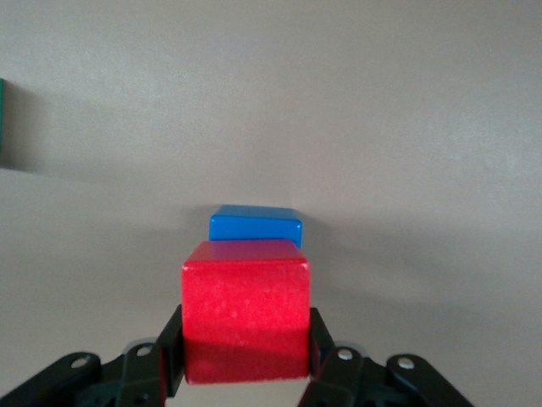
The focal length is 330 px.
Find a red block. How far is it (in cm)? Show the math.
Position in the image: (246, 287)
Edge pixels: (182, 312), (308, 309)
Size in the image = sqrt((308 - 182)**2 + (312 - 309)**2) = 126 px
Actual size ~ 5.1 cm
Depth = focal length * actual size / size in the image = 330 * 5.1 / 126 = 13.4 cm
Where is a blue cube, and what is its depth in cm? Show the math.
Position in the image: (235, 222)
Edge pixels: (210, 221), (301, 228)
Size in the image = sqrt((301 - 210)**2 + (228 - 221)**2) = 91 px
Actual size ~ 4.9 cm
Depth = focal length * actual size / size in the image = 330 * 4.9 / 91 = 17.8 cm
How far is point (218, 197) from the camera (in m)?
0.221
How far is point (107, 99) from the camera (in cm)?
21.1
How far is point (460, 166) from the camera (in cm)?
22.0
